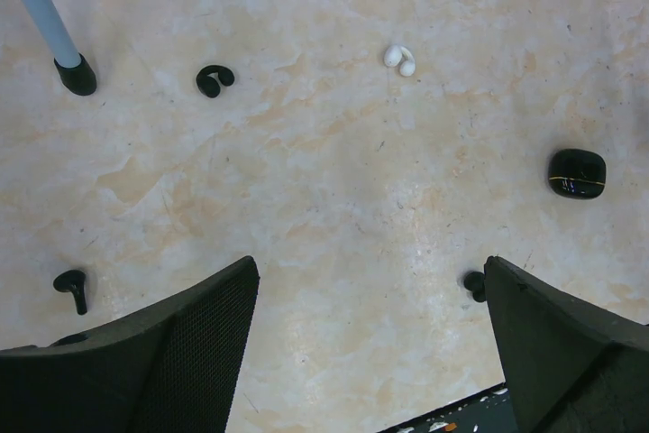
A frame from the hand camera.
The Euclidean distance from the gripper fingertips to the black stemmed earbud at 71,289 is 23.8cm.
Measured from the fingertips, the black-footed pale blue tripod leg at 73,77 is 24.6cm away.
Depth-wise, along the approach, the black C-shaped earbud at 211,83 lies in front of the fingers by 17.4cm.
